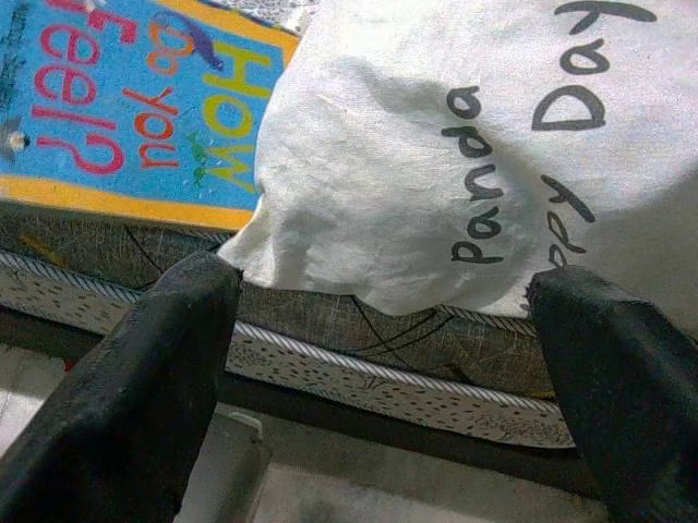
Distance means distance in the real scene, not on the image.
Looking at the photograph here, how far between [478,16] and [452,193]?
0.073 meters

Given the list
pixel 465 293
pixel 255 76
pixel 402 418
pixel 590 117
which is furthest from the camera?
pixel 402 418

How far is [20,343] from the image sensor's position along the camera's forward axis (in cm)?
55.9

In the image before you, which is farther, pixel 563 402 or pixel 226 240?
pixel 226 240

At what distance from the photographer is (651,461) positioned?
0.064 meters

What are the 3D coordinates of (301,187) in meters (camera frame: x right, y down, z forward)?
(-0.024, -0.035, 0.225)

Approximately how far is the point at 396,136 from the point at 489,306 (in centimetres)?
10.1

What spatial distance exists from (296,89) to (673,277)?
18.7cm

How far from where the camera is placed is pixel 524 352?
28.0 cm

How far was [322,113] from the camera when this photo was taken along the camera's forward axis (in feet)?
0.698

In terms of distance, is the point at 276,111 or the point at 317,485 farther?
the point at 317,485

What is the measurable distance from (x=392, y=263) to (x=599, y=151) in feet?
0.336

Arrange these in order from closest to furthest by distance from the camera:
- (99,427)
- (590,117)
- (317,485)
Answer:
(99,427)
(590,117)
(317,485)

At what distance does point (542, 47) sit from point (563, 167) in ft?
0.161

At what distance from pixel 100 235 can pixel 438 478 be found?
54.0cm

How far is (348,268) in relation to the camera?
9.29 inches

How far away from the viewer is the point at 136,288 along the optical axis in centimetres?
29.9

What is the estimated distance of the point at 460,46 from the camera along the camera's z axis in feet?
0.597

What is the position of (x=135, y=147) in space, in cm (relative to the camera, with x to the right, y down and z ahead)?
(-12.8, -6.6, 26.7)

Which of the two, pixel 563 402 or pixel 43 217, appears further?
pixel 43 217

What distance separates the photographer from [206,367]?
0.262 feet

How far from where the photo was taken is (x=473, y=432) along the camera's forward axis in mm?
409

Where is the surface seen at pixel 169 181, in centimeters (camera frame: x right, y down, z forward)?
(-10.9, -4.6, 26.9)
